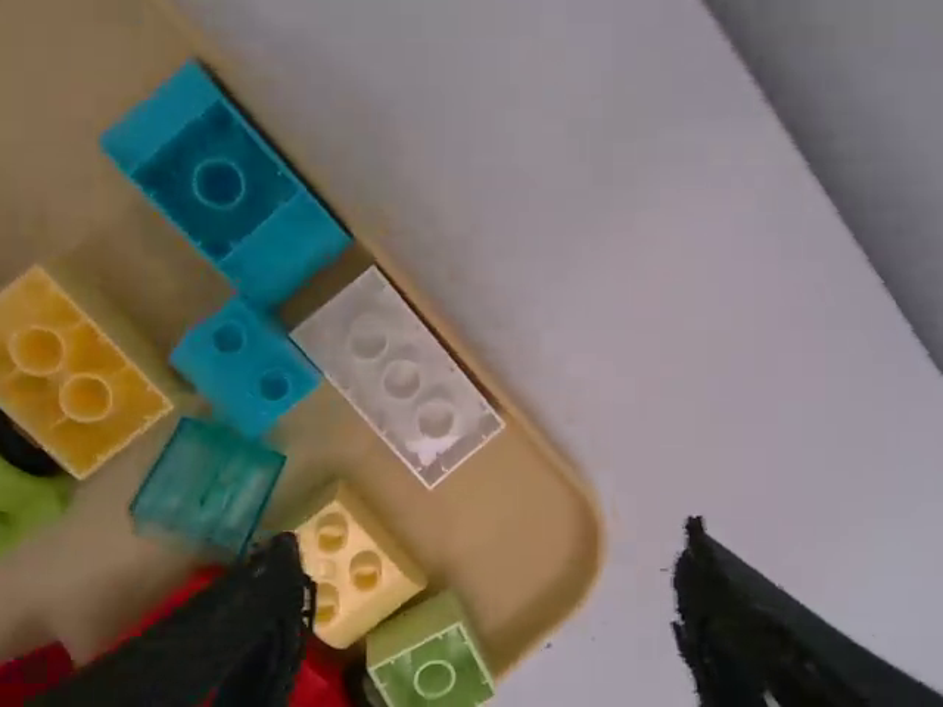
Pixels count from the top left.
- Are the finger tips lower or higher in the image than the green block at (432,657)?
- Higher.
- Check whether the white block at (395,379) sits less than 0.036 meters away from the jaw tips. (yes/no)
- No.
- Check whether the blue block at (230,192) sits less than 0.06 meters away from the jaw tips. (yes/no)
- No.
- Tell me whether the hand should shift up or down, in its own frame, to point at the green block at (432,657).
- Down.
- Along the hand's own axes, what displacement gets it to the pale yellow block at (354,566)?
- Left 0.040 meters, down 0.062 meters, forward 0.060 meters.
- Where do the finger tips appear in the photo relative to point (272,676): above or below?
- Above.
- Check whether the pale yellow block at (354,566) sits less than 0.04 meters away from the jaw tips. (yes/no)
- No.
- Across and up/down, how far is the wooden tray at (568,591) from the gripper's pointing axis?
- Right 0.030 meters, down 0.094 meters.
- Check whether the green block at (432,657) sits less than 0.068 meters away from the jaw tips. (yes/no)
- No.
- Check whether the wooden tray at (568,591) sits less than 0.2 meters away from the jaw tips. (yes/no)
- Yes.
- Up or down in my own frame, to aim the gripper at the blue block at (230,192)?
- Up.
